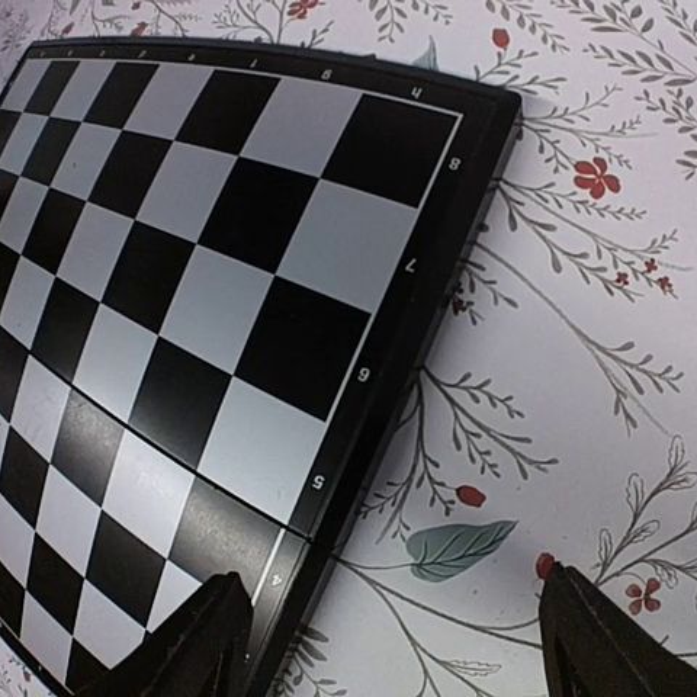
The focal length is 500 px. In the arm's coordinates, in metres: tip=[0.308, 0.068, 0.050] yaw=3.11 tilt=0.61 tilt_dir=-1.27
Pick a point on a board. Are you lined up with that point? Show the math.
Board: at (201, 247)
Going straight down, the gripper lands at: (425, 544)
Offset right in the picture ≈ -0.066 m
Offset up in the picture ≈ 0.090 m
Picture right, in the arm's axes = (cos(yaw), sin(yaw)) = (cos(3.11), sin(3.11)) = (-1.000, 0.032)
Picture up, in the arm's axes = (-sin(yaw), cos(yaw)) = (-0.032, -1.000)
Move = offset right × picture right + offset up × picture up = -0.066 × (-1.000, 0.032) + 0.090 × (-0.032, -1.000) = (0.063, -0.092) m
New position = tip + move = (0.308, 0.068) + (0.063, -0.092) = (0.371, -0.024) m
Length of the move = √(0.063² + (-0.092)²) = 0.112 m
Lined up (within 0.02 m)? 0.112 ≥ 0.02, so no
